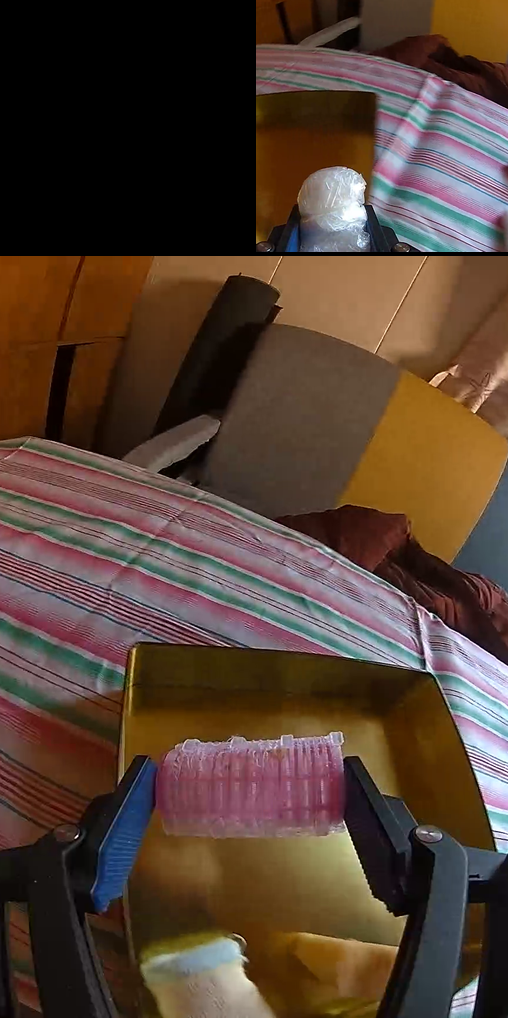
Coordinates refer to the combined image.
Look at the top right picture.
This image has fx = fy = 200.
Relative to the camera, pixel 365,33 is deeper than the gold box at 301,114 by 65.8cm.
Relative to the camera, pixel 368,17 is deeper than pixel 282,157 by 66.9cm.
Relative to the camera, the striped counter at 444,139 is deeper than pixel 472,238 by 10.9cm.
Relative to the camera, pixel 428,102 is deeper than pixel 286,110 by 5.9cm.
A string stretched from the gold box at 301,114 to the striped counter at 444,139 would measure 24.3cm.
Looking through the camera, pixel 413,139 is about 30.7cm away.
